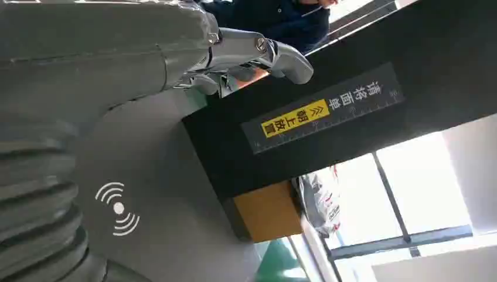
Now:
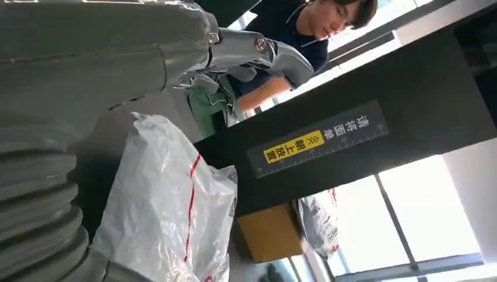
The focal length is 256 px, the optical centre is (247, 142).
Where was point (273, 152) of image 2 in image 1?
[272, 125]
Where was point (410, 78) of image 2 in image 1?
[430, 36]
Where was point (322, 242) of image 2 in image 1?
[323, 221]
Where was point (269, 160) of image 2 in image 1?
[268, 134]
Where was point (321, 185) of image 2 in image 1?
[322, 162]
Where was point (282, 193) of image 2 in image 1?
[282, 170]
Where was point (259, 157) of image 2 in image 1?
[257, 131]
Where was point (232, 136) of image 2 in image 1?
[225, 108]
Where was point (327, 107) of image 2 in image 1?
[333, 72]
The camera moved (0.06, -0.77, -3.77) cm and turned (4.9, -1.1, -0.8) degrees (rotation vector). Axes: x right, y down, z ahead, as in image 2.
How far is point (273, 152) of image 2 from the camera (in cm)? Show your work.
In image 1: (272, 125)
Lens distortion: small
Corrected for the turn = (272, 125) rotated by (-4.9, 1.1, 0.8) degrees = (277, 147)
Parallax in y = 147 - 152 = -5 px, too small to triangulate
Estimated depth ≈ 36.5 cm
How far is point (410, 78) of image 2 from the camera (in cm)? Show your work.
In image 1: (430, 36)
Lens distortion: small
Corrected for the turn = (430, 36) rotated by (-4.9, 1.1, 0.8) degrees = (433, 62)
Parallax in x = 433 - 410 = 23 px
Pixels from centre = 433 - 247 = 186 px
Depth = (focal length · move right - pixels from centre · move ahead) / parallax = (256 · 0.06 - 186 · (-3.77)) / 23 = (15.36 - (-701.22)) / 23 = 716.58 / 23 = 31.2 cm
